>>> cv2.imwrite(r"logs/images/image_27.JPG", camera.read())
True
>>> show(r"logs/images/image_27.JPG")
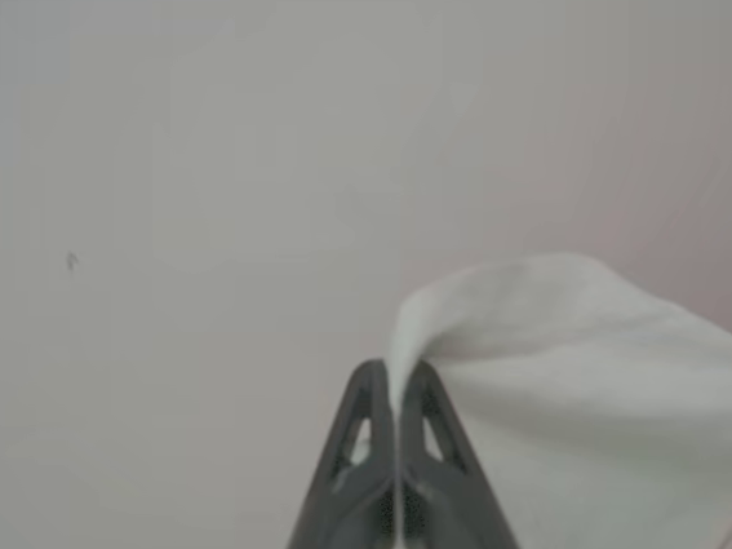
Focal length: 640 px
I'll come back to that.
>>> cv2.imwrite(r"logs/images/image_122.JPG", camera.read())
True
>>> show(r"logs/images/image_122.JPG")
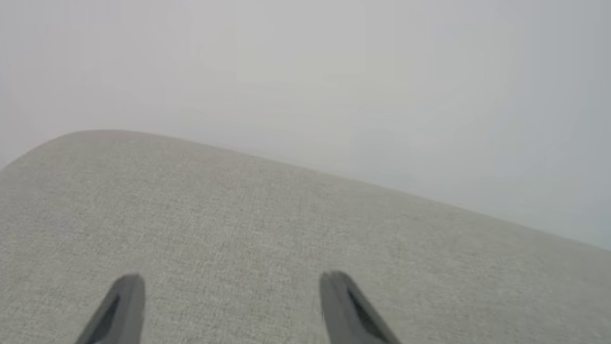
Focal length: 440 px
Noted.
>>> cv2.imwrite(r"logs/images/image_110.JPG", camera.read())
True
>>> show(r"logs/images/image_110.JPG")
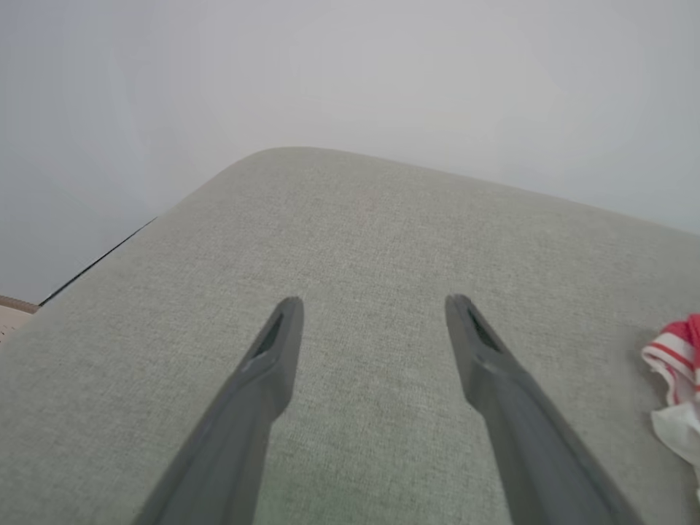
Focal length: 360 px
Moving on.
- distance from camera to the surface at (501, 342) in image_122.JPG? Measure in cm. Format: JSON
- {"value_cm": 27.4}
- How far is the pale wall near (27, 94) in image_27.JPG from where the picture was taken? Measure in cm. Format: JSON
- {"value_cm": 33.9}
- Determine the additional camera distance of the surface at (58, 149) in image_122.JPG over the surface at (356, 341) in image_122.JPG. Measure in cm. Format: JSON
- {"value_cm": 31.5}
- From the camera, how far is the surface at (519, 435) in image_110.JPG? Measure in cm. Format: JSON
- {"value_cm": 6.3}
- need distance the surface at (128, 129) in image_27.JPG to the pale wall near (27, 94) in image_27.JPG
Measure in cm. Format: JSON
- {"value_cm": 5.2}
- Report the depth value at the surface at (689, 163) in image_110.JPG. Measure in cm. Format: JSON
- {"value_cm": 45.7}
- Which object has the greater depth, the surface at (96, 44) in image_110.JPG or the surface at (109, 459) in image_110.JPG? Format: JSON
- {"value": "surface at (96, 44) in image_110.JPG"}
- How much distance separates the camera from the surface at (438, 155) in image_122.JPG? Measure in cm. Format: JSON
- {"value_cm": 60.5}
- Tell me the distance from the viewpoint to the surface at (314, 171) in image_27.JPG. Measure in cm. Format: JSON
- {"value_cm": 37.4}
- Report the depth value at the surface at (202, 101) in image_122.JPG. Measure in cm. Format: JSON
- {"value_cm": 57.7}
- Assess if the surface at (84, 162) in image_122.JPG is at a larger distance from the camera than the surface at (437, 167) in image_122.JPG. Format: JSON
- {"value": false}
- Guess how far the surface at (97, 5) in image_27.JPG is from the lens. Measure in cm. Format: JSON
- {"value_cm": 33.7}
